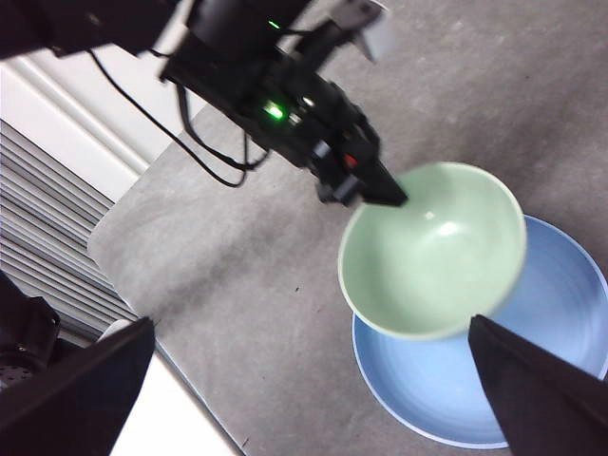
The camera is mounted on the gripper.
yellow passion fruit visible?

no

